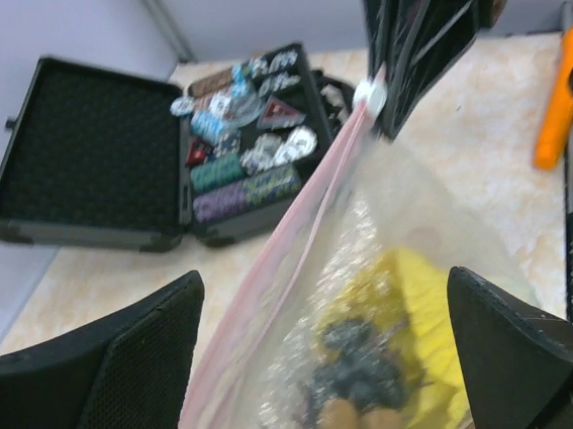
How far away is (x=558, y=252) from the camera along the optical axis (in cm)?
43.1

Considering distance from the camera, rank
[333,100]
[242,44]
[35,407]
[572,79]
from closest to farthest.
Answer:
1. [35,407]
2. [572,79]
3. [333,100]
4. [242,44]

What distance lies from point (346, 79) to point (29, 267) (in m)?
0.576

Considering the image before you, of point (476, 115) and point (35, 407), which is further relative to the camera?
point (476, 115)

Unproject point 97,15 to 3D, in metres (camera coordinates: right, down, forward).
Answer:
(-0.328, -0.348, 0.798)

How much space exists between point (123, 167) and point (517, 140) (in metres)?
0.528

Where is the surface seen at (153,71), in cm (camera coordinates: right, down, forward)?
(-26.8, -29.1, 91.7)

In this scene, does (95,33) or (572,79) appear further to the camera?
(95,33)

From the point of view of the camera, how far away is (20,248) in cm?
69.6

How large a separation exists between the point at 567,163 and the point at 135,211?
0.537 meters

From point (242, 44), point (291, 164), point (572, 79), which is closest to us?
point (572, 79)

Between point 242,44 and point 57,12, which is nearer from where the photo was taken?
point 57,12

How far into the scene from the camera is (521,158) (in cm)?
51.0

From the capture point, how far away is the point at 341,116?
63.8 cm

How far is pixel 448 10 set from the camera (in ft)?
0.700

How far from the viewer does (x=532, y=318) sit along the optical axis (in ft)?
0.307

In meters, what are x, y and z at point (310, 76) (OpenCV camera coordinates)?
(0.038, -0.210, 0.664)

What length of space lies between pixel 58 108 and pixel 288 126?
331 mm

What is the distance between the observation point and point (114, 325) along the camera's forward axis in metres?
0.099

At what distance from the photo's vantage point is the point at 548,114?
0.502 meters

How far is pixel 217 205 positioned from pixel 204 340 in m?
0.165

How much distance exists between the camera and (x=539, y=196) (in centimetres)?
47.4

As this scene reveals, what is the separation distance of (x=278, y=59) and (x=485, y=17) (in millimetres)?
534
